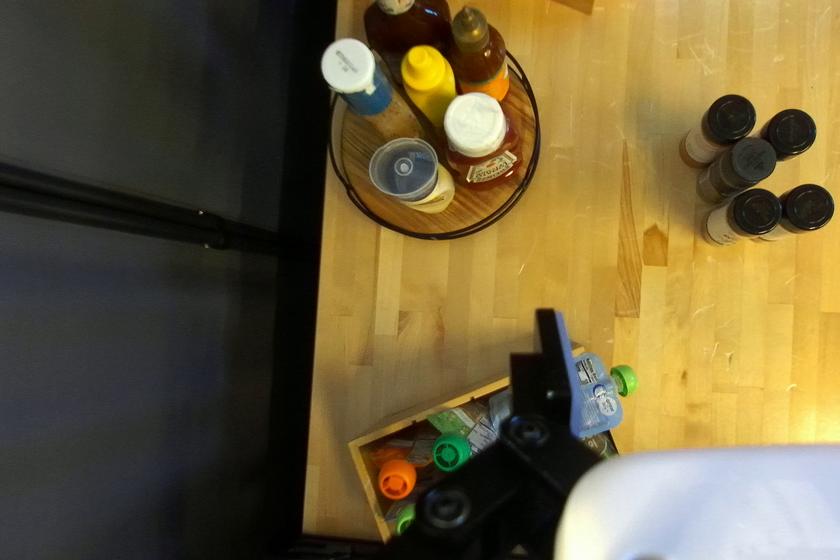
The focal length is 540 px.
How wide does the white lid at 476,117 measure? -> 5.2 cm
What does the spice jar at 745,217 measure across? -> 4.1 cm
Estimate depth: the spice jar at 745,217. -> 51.7 cm
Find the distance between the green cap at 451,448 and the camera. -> 48.1 cm
